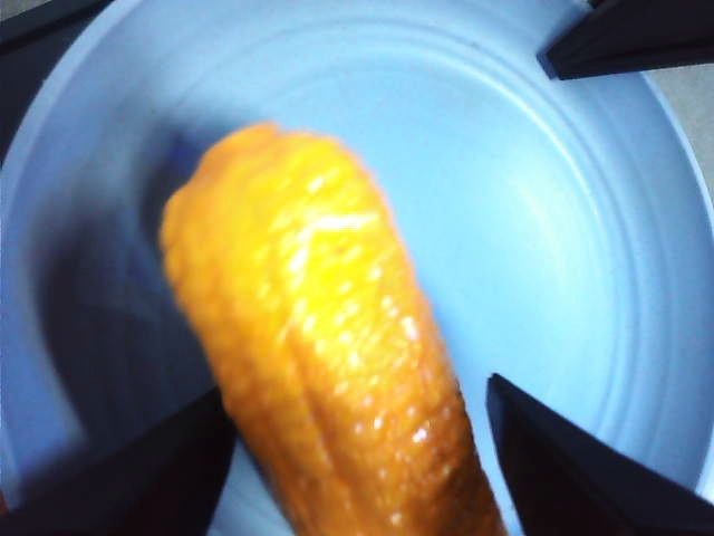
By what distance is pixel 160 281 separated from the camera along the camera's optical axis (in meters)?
0.137

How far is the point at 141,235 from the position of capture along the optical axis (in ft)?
0.437

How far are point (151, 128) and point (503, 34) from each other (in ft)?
0.375

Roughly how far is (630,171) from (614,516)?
14.7 cm

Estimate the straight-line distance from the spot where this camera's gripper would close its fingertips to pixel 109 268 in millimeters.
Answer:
71

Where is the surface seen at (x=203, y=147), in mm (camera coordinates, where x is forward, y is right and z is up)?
(141, -45, 34)

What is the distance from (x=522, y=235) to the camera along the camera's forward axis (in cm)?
18.7

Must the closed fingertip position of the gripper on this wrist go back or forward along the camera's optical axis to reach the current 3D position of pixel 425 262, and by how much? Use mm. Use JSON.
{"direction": "forward", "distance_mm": 50}

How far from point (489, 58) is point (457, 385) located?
0.381 ft

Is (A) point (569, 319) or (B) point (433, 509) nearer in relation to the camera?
(B) point (433, 509)

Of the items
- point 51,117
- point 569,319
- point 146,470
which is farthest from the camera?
point 569,319

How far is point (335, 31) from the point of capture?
15.2 cm

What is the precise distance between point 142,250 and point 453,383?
8.6cm

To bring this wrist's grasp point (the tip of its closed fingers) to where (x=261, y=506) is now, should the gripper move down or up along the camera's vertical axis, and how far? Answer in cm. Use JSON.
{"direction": "down", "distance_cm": 3.2}

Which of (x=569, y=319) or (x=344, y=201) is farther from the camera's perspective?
(x=569, y=319)

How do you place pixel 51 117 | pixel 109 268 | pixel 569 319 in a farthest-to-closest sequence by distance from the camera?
pixel 569 319
pixel 109 268
pixel 51 117

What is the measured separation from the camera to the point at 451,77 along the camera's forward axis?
6.76 inches

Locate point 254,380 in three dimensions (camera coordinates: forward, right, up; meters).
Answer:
(0.095, -0.021, -0.021)

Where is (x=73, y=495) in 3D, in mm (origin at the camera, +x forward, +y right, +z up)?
(75, -43, -33)

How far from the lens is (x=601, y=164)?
18.5cm

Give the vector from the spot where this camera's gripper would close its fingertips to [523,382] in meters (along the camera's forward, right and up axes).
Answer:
(0.056, 0.055, -0.011)

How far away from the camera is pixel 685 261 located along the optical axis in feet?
0.608

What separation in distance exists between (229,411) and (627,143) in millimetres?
162

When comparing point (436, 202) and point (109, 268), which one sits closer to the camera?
point (109, 268)

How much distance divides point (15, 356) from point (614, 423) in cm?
18.4

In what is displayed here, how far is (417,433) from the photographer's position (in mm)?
98

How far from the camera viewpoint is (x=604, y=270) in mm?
193
